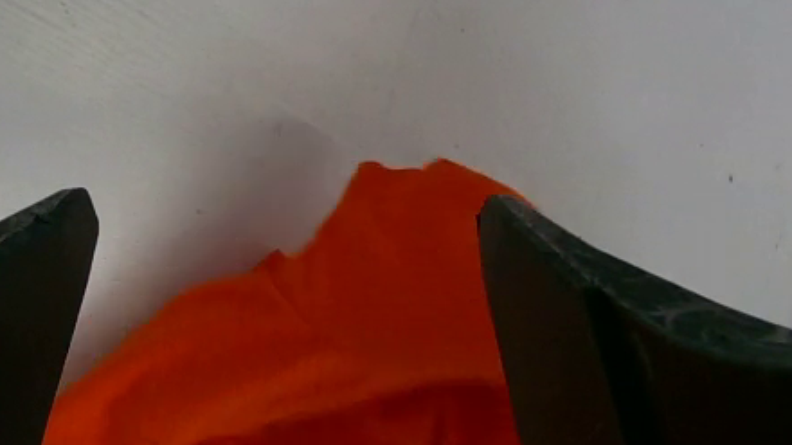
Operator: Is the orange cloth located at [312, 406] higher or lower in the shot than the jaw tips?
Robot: In the shot, the orange cloth located at [312, 406] appears lower than the jaw tips.
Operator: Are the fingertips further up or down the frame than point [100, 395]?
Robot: The fingertips are further up in the frame.
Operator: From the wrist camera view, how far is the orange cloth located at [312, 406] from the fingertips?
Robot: From the fingertips, the distance to the orange cloth located at [312, 406] comes to 6.6 inches.
